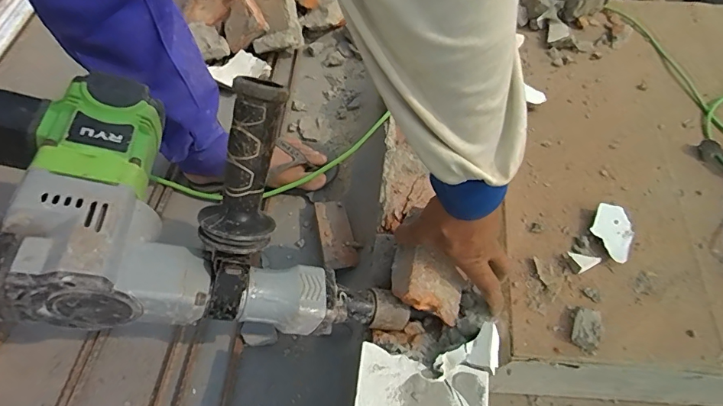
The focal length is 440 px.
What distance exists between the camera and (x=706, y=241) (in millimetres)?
801

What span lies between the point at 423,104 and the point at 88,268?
0.888 feet

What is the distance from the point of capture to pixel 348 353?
1.920 feet

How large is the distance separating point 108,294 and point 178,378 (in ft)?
1.03

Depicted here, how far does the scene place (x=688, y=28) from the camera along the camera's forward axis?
109.5 centimetres

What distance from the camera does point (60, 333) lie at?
24.47 inches

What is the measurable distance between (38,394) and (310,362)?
36.5 centimetres

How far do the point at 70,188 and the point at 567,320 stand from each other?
0.72 m

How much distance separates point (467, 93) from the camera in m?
0.27

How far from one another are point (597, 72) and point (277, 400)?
96.3cm

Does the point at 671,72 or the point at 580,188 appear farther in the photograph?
the point at 671,72

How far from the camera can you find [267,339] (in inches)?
24.02

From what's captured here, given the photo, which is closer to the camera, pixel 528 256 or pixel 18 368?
pixel 18 368

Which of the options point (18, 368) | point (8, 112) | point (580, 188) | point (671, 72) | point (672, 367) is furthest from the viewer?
point (671, 72)

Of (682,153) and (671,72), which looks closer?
(682,153)

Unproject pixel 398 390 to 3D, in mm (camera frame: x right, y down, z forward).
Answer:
(34, 170, 398)

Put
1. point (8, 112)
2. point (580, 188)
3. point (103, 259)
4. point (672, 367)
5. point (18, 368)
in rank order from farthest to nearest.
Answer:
point (580, 188) > point (672, 367) > point (18, 368) > point (8, 112) > point (103, 259)

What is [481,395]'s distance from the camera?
394 mm

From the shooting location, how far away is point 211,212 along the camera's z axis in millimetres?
372

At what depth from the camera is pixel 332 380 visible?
58.2cm

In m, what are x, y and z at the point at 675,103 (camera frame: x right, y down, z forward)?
(0.691, -0.220, 0.970)

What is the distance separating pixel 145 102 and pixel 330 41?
1.852 ft

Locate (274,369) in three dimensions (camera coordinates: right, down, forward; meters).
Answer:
(-0.118, 0.227, 0.599)
